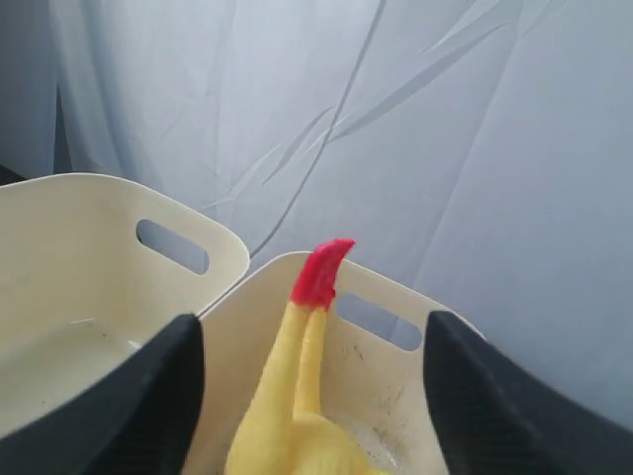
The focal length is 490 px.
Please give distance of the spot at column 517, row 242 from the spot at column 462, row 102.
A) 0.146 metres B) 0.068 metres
A)

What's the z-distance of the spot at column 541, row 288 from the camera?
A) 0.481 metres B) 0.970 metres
A)

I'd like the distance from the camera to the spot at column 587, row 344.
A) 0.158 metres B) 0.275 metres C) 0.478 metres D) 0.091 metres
C)

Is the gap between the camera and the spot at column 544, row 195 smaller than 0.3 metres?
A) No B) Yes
A)

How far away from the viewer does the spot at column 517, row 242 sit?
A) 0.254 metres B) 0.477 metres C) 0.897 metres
B)

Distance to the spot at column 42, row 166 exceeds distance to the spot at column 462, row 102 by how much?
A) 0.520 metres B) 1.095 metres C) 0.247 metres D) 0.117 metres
A)

